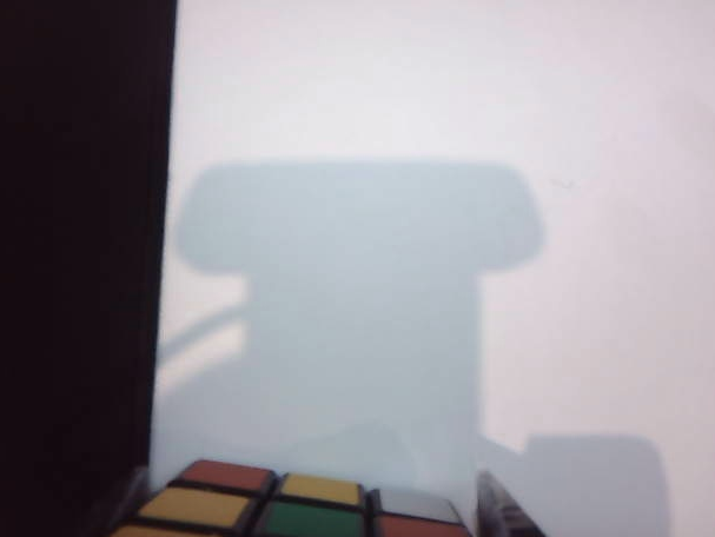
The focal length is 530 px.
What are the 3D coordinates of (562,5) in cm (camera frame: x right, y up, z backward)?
(5.1, 6.6, -13.4)

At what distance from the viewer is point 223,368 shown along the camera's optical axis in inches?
4.77

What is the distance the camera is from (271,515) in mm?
93

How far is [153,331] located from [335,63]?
0.250 ft

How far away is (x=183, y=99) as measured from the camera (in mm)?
128

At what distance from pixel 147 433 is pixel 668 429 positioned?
116mm

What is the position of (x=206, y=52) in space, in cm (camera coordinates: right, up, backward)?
(-3.6, 5.2, -13.0)

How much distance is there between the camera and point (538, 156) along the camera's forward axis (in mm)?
129

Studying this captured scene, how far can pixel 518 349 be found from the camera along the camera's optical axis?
12.3 centimetres

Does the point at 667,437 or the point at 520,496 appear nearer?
the point at 520,496

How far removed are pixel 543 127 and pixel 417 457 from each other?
83 mm

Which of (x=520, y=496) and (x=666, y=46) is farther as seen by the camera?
(x=666, y=46)

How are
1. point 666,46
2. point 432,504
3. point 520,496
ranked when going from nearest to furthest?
point 520,496
point 432,504
point 666,46

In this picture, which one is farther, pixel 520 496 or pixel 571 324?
pixel 571 324

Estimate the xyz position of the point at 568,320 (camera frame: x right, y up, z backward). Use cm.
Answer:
(4.9, -1.2, -12.4)

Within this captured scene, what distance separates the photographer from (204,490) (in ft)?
0.330

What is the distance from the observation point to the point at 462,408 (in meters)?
0.121

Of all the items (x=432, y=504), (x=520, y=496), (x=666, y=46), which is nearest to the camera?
(x=520, y=496)

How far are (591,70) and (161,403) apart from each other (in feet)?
0.421

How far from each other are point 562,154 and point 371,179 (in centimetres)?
4.7

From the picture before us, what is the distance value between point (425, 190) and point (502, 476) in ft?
0.220

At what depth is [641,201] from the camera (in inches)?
5.04

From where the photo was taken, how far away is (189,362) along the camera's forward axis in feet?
0.396
